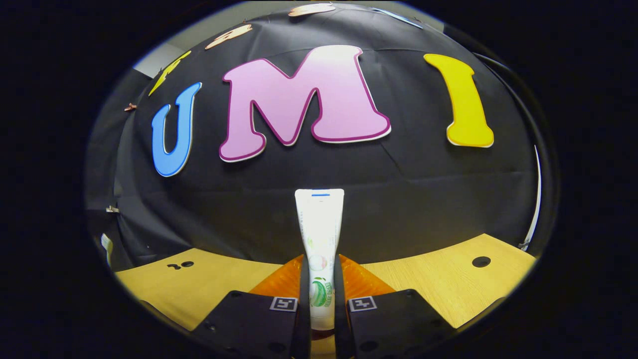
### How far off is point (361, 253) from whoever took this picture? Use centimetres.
34.1 cm

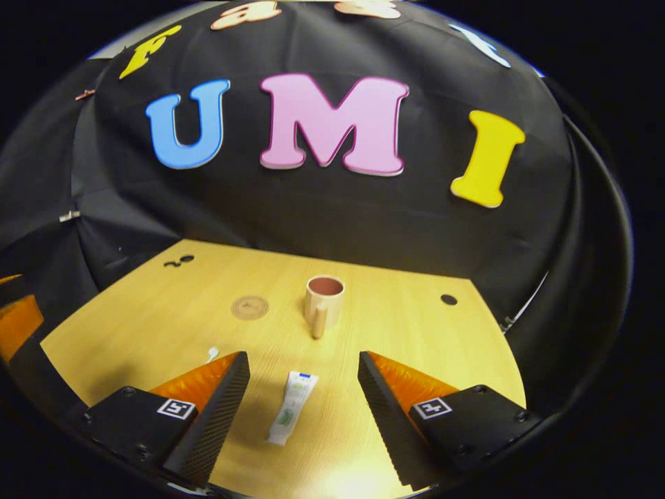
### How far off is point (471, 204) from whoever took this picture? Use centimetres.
53.9 cm

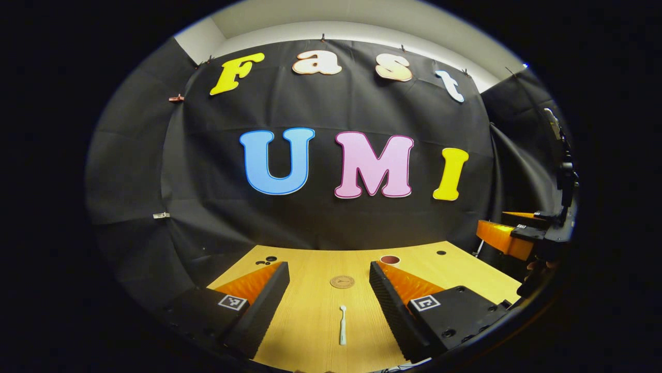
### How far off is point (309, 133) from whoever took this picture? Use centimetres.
65.8 cm

